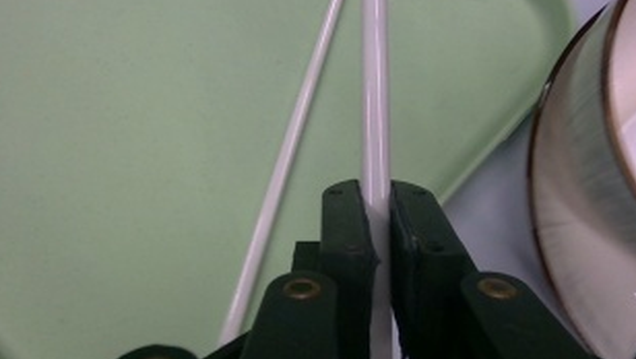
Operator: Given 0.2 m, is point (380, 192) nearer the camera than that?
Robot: Yes.
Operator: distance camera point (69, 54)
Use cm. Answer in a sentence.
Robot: Point (69, 54) has a depth from the camera of 19.9 cm.
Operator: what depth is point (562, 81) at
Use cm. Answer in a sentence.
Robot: From the viewpoint of this photo, point (562, 81) is 14.4 cm away.
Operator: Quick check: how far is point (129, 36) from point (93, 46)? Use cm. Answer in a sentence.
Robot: The segment joining point (129, 36) and point (93, 46) has a length of 1.6 cm.
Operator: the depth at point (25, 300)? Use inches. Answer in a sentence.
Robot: The depth of point (25, 300) is 7.0 in.
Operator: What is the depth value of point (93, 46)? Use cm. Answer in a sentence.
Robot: Relative to the camera, point (93, 46) sits at a depth of 19.9 cm.
